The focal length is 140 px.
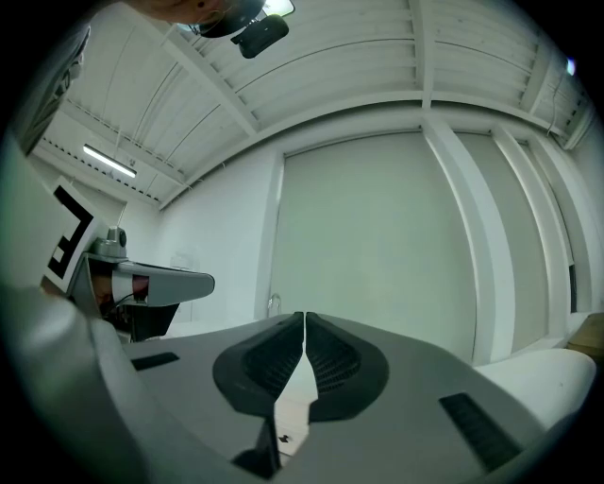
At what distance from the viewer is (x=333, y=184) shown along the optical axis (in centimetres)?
121.2

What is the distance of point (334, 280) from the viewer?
0.97 meters

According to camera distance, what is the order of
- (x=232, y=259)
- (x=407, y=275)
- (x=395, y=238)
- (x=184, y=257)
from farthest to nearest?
(x=184, y=257) → (x=232, y=259) → (x=395, y=238) → (x=407, y=275)

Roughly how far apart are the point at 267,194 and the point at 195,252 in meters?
1.14

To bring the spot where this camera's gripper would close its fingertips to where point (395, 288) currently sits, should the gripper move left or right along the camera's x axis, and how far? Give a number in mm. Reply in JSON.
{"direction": "right", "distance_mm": 607}

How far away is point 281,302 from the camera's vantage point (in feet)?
3.48

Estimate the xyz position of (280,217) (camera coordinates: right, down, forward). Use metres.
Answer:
(-0.209, -0.216, 1.312)

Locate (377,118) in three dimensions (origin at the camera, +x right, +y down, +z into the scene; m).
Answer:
(0.760, -1.243, 1.085)

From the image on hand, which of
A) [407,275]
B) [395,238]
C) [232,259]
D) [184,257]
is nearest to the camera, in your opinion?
[407,275]

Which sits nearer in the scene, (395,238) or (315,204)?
(395,238)

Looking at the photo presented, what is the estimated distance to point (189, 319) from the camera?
3.951 feet

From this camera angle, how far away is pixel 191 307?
1238mm

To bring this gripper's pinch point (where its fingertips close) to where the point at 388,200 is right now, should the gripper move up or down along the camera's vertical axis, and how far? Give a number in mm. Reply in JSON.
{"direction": "up", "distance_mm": 364}

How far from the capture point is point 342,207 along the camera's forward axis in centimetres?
111.5

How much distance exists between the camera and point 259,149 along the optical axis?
1.59 metres

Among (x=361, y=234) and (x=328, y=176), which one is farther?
(x=328, y=176)

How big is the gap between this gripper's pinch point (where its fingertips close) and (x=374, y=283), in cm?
92.3

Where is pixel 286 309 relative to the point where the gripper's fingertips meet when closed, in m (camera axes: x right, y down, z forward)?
(-0.121, 0.473, 0.921)

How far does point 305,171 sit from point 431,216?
1203mm

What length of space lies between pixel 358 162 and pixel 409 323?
136.5cm

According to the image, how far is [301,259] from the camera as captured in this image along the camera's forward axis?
3.635 feet

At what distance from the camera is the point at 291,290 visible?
3.481 ft

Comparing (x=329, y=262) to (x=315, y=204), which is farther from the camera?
(x=315, y=204)

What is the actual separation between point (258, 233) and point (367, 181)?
1.02m

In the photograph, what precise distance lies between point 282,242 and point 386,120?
1632mm

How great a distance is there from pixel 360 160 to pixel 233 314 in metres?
1.76

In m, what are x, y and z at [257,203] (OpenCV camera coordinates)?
(-0.427, -0.346, 1.266)
